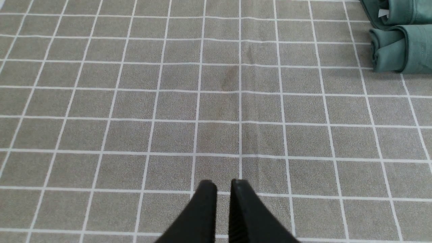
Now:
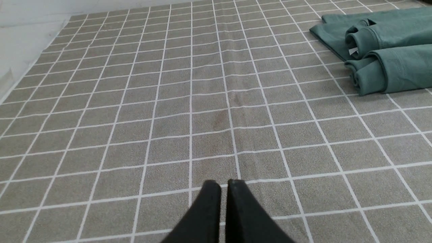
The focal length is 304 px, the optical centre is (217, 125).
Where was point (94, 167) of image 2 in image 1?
[104, 113]
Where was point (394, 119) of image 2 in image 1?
[398, 106]
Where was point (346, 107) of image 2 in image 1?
[357, 84]
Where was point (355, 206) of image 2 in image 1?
[337, 194]
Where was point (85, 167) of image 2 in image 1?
[95, 112]
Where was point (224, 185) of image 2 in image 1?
[227, 154]
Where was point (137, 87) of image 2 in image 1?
[145, 15]
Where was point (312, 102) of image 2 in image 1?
[325, 71]
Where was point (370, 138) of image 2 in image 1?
[370, 125]
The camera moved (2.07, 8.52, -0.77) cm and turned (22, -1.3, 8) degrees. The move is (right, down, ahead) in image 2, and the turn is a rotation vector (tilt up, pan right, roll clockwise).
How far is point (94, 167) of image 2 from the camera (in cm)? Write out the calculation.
Same point in image 1: (104, 113)
Lens distortion: small
Without the rotation = (104, 113) rotated by (-22, 1.3, -8) degrees = (112, 250)
Parallax in y = 250 - 167 = 83 px
Pixels from centre = 250 - 125 = 125 px
Depth = (focal length · move down - pixels from centre · move ahead) / parallax = (304 · 8.52 - 125 · (-0.77)) / 83 = (2590.08 - (-96.25)) / 83 = 2686.33 / 83 = 32.4 cm
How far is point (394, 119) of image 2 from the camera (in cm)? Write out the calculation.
Same point in image 1: (398, 106)
Lens distortion: small
Without the rotation = (398, 106) rotated by (-22, 1.3, -8) degrees = (418, 199)
Parallax in y = 199 - 119 = 80 px
Pixels from centre = 199 - 125 = 74 px
Depth = (focal length · move down - pixels from centre · move ahead) / parallax = (304 · 8.52 - 74 · (-0.77)) / 80 = (2590.08 - (-56.98)) / 80 = 2647.06 / 80 = 33.1 cm
